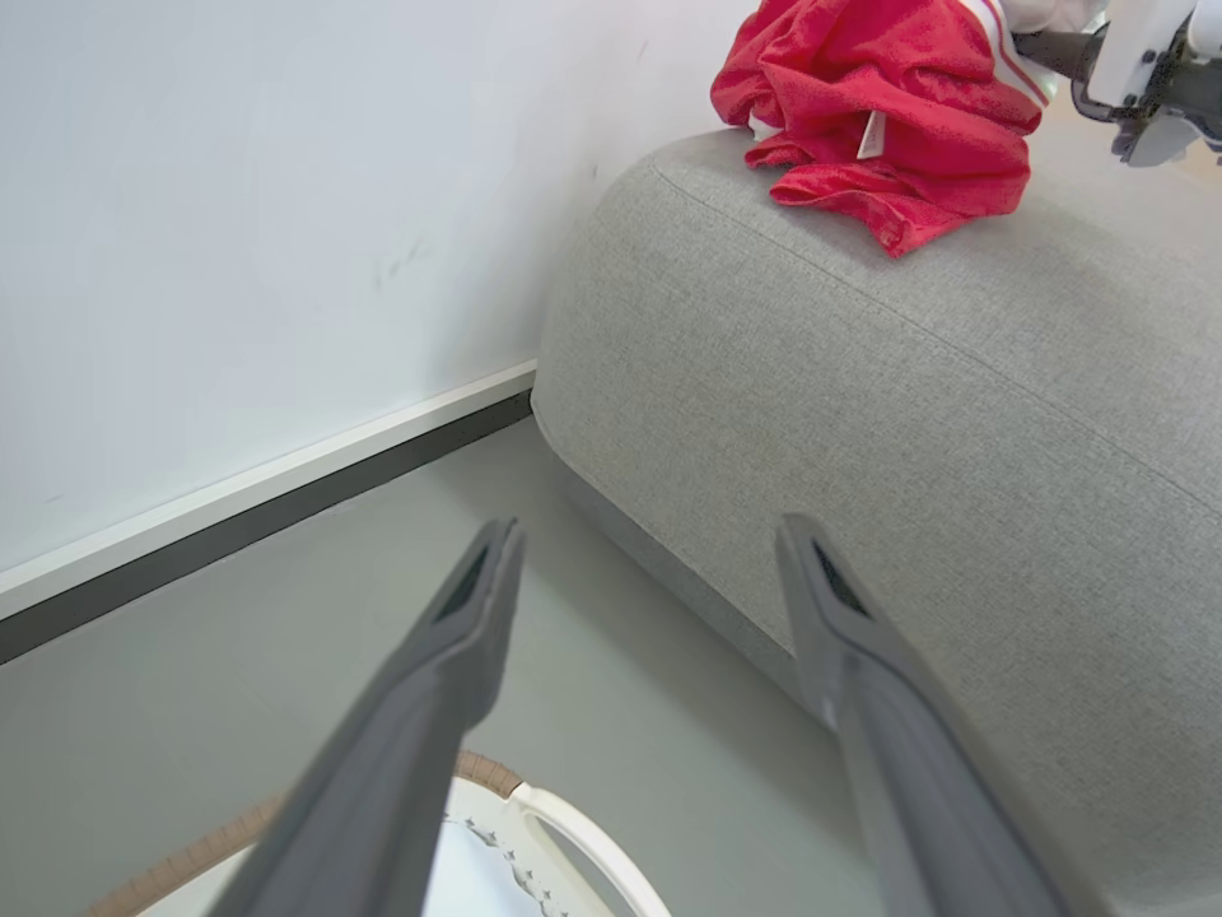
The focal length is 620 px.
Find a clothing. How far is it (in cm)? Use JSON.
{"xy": [834, 61], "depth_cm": 34.4}
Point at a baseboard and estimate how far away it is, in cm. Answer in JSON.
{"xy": [343, 466], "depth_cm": 51.6}
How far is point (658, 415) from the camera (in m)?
0.414
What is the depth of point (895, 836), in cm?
6.6
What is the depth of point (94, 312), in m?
0.323
